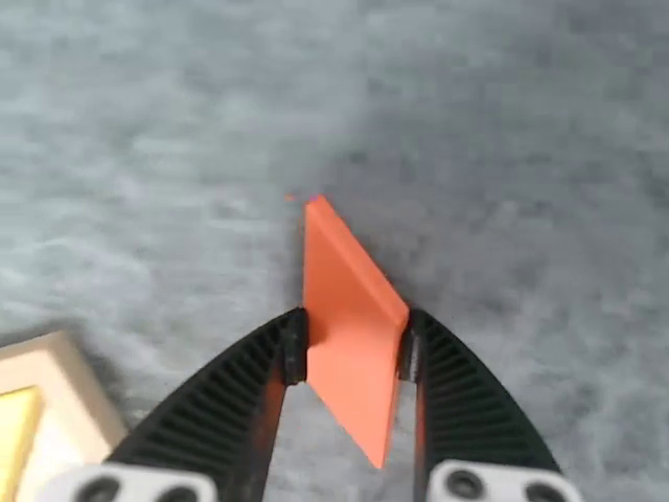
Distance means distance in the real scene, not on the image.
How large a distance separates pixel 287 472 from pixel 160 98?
11.4cm

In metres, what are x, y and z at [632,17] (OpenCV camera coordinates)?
(0.060, -0.045, 0.093)

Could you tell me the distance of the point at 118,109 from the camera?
109 millimetres

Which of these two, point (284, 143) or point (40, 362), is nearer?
point (284, 143)

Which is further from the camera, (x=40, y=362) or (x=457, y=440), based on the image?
(x=40, y=362)

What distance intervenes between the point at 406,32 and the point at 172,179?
0.201ft

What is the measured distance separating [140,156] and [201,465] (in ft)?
0.231

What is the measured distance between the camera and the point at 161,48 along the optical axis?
4.04 inches

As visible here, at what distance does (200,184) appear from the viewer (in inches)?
4.44

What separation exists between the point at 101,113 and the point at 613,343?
138mm

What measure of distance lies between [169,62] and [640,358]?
0.137 meters

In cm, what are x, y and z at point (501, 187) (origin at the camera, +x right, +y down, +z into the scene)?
(4.0, -1.3, 10.9)

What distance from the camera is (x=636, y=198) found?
10.8 centimetres

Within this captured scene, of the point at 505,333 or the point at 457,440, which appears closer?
the point at 457,440

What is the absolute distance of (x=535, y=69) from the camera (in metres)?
0.099

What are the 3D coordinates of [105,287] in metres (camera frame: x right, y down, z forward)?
(-0.060, 0.011, 0.127)

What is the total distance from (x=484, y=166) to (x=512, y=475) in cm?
6.3

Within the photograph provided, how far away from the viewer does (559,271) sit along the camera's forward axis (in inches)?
4.58

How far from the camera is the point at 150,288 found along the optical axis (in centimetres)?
12.6

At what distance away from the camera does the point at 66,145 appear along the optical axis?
111 millimetres

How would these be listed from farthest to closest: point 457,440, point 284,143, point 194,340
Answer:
point 194,340
point 284,143
point 457,440

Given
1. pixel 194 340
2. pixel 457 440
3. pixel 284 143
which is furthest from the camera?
pixel 194 340

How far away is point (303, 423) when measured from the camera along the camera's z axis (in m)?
0.140
